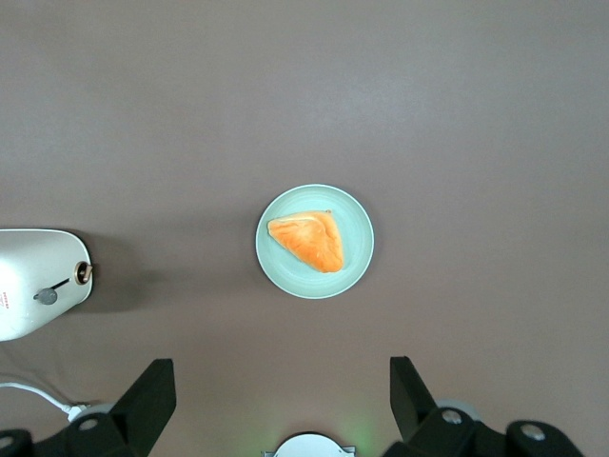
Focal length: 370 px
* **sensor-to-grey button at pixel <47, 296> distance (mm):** 504
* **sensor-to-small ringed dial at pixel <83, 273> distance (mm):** 606
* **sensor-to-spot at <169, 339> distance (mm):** 679
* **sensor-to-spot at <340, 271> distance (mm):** 644
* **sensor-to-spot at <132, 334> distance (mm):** 676
